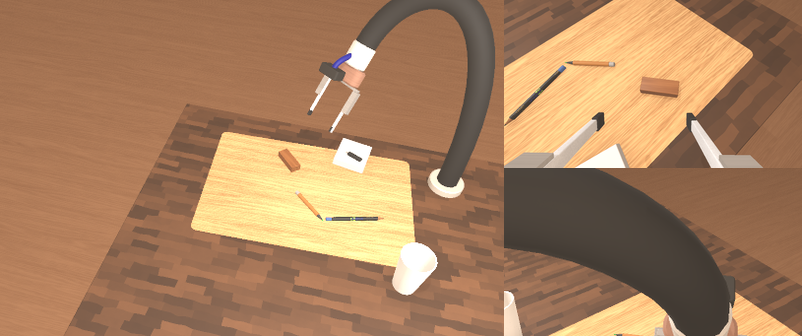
**does the block at x=659, y=87 exceed 54 centimetres in distance from the camera
Answer yes or no.**
no

**Along the viewing direction, how far away is the pen at x=592, y=63? Roughly is fine. Tell me briefly.**
About 28 centimetres from the camera.

**Tell me the distance from the viewpoint to pixel x=754, y=49. Roughly is fine. Answer in a sentence.**
I'd say 29 centimetres.

